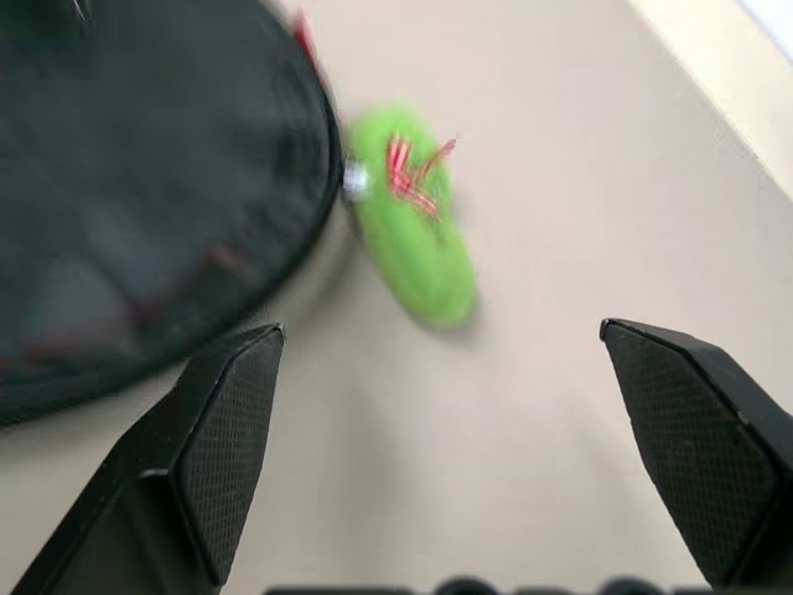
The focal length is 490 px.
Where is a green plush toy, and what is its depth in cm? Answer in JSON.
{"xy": [400, 185], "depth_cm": 18.9}
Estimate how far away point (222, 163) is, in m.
0.169
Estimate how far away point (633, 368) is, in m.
0.093
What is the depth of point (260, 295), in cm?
15.7
